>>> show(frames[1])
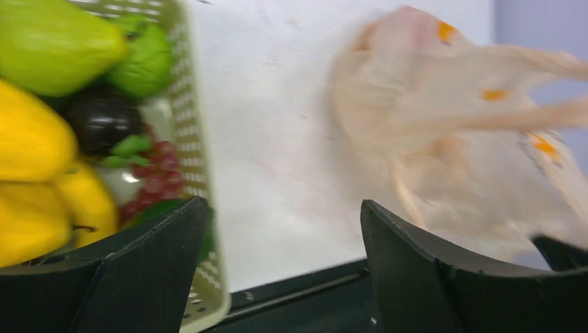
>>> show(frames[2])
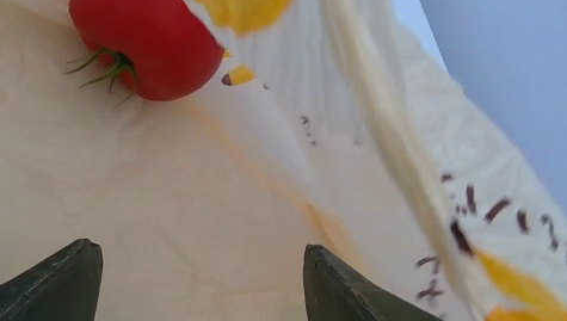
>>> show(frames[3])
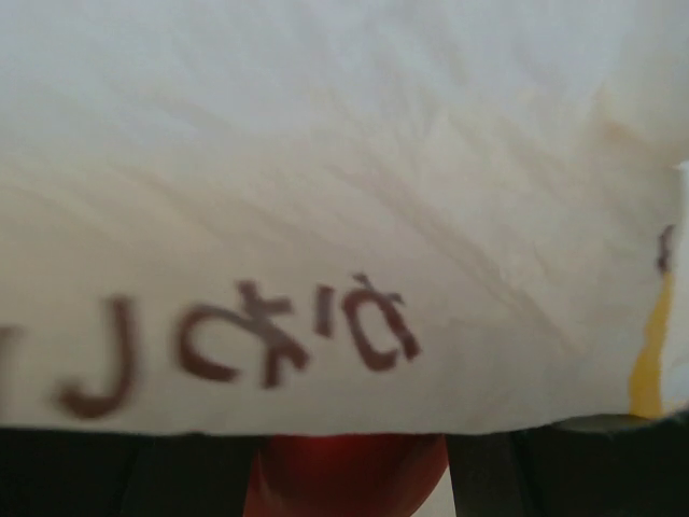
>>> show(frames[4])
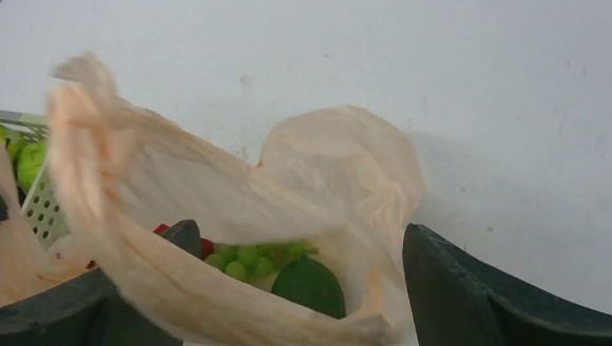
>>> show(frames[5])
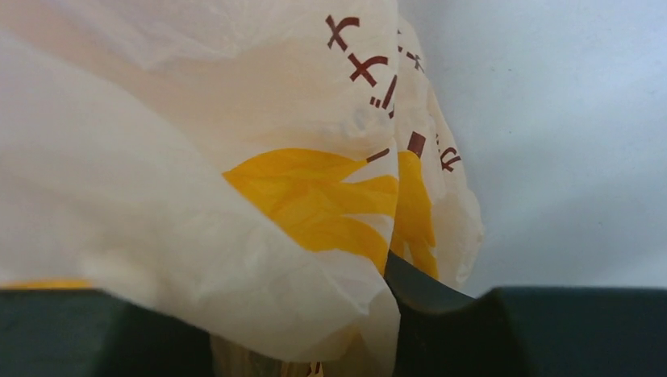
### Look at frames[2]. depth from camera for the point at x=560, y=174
58.1 cm.

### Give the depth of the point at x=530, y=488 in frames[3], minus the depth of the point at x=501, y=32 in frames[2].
-57.2 cm.

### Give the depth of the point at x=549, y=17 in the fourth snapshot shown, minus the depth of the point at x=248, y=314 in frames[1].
11.0 cm.

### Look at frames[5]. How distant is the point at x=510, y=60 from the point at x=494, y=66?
0.6 cm.

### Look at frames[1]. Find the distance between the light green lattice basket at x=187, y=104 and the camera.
27.6 cm.

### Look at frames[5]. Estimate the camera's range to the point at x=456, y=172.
15.7 cm.

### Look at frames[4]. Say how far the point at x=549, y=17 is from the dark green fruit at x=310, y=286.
38.8 cm.

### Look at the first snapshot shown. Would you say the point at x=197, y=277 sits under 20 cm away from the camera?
No.

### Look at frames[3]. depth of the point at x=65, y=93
15.4 cm.

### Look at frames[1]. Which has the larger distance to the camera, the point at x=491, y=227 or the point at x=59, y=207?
The point at x=491, y=227.

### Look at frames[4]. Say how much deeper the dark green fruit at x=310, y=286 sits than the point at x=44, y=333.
30.8 cm.

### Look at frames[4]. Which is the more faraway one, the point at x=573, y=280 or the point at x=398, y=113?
The point at x=398, y=113.

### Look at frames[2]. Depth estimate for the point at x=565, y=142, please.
58.0 cm.

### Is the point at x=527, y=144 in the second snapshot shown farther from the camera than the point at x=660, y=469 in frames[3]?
Yes.

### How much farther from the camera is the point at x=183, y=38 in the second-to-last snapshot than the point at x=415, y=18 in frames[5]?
45.2 cm.

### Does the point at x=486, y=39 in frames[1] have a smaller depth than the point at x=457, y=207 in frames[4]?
No.

